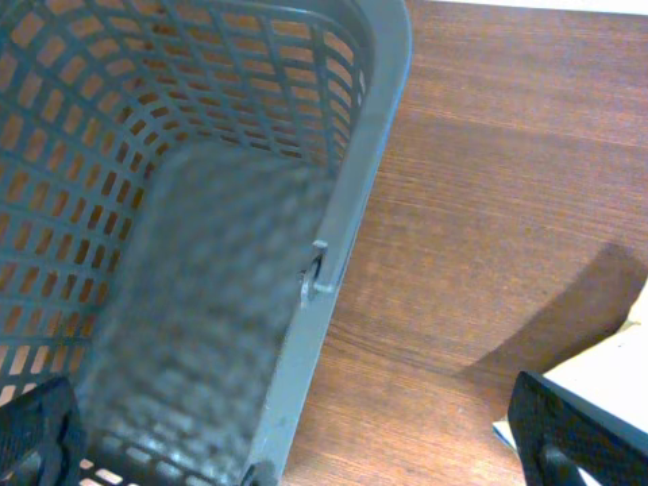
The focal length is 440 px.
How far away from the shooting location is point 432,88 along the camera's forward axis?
1.667 ft

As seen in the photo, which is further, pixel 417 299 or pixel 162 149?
pixel 162 149

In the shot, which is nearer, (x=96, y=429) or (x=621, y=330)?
(x=621, y=330)

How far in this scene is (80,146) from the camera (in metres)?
0.381

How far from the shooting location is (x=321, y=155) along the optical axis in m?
0.450

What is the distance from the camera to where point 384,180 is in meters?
0.492

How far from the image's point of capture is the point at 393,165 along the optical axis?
49.5cm

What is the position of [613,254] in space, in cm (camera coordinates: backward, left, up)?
(-44.3, -28.2, -1.1)

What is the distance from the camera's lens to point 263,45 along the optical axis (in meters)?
0.314

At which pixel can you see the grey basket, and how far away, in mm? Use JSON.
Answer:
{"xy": [201, 203], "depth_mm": 488}

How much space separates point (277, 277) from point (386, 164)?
0.578ft

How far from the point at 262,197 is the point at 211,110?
0.106 meters

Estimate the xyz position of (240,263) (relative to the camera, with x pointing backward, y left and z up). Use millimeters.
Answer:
(-466, 89, -23)

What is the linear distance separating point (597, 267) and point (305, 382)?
1.225ft

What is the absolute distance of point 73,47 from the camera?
13.19 inches

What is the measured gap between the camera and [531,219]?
1.513 ft

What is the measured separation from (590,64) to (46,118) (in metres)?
0.547

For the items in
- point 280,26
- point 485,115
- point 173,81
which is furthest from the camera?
point 485,115
